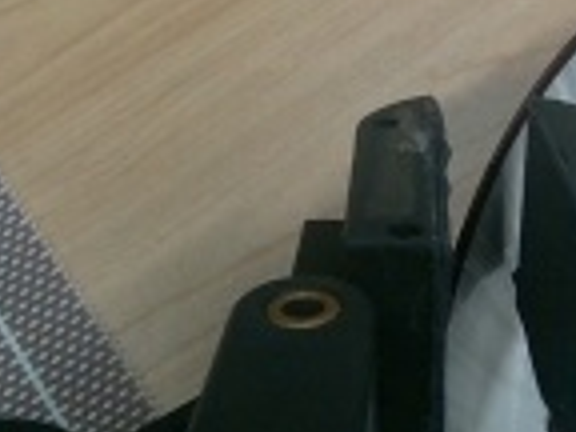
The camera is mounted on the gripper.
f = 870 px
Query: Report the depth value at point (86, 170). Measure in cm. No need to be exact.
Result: 16 centimetres
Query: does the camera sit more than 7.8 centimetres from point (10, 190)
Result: yep
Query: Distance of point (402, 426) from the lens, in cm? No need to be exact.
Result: 8 centimetres
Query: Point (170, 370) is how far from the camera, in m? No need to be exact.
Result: 0.15 metres
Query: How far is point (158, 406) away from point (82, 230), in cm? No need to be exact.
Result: 3 centimetres
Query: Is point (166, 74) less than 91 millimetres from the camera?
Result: nope
